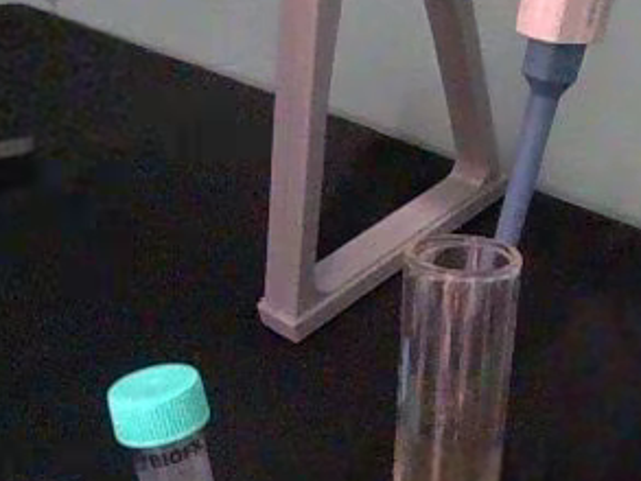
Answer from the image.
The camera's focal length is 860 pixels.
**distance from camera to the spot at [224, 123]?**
Its depth is about 58.7 centimeters.

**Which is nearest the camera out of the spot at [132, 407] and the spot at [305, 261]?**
Closer: the spot at [132, 407]

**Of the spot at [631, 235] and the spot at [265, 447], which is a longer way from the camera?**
The spot at [631, 235], I'd say.

